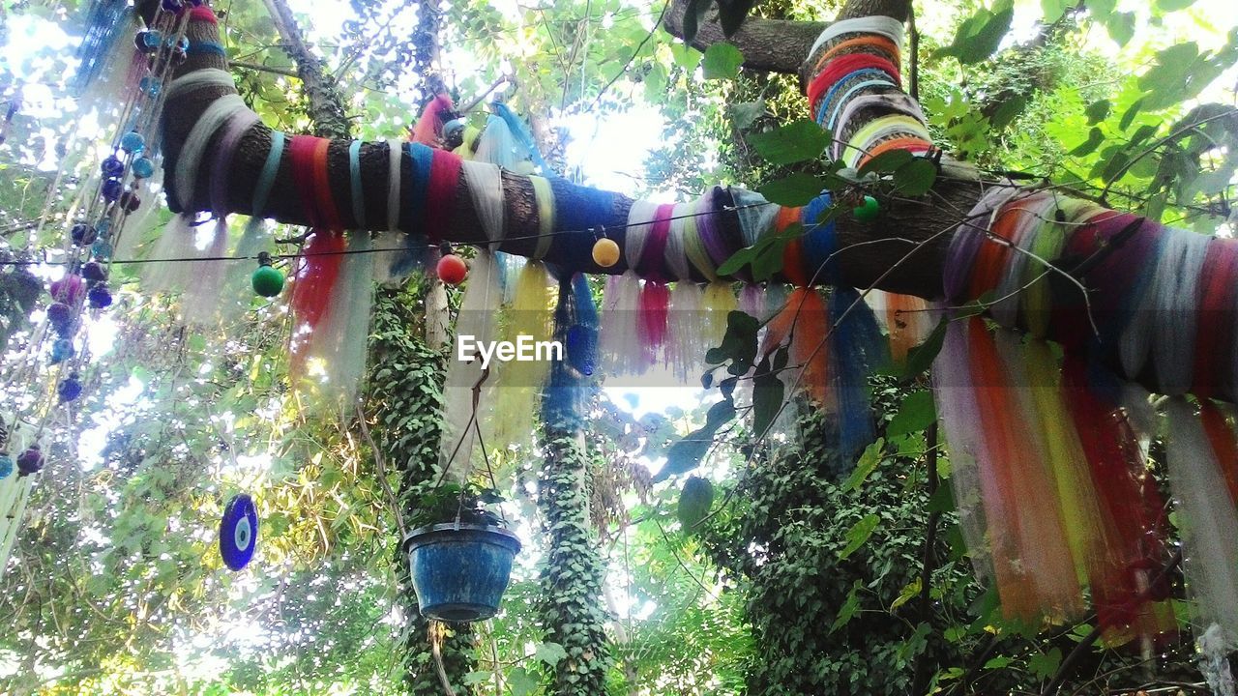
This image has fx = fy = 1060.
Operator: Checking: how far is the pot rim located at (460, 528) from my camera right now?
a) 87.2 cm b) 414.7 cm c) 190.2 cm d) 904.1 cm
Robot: c)
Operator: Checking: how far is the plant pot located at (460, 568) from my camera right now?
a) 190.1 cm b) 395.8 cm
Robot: a)
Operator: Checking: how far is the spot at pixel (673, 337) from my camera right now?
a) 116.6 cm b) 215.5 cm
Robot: a)
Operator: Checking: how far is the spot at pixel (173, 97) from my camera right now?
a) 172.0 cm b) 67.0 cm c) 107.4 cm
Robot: c)
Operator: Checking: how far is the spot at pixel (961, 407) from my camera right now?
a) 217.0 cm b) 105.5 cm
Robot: b)
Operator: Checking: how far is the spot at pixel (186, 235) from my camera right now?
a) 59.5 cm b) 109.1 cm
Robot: b)
